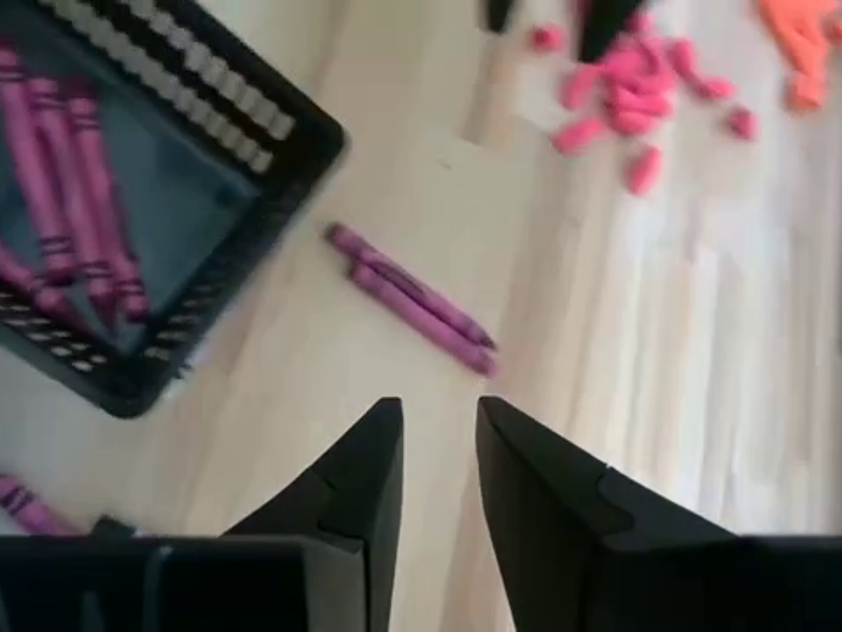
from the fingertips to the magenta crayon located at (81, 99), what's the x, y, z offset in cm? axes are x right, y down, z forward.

[-12.3, -9.8, 9.2]

